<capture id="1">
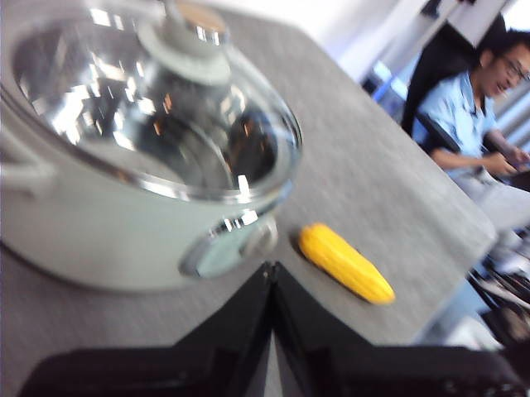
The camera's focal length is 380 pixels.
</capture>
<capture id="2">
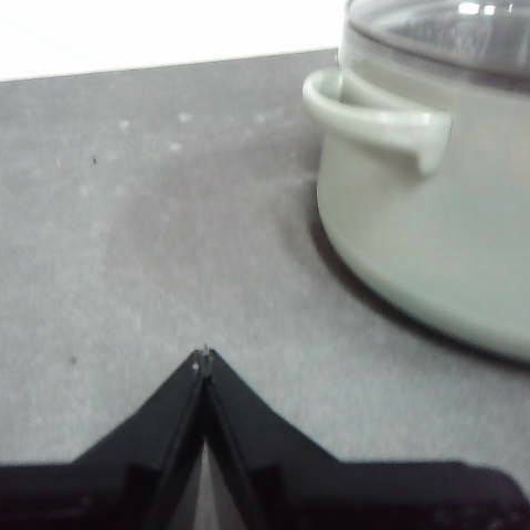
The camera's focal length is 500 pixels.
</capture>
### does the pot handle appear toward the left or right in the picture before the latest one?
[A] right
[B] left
B

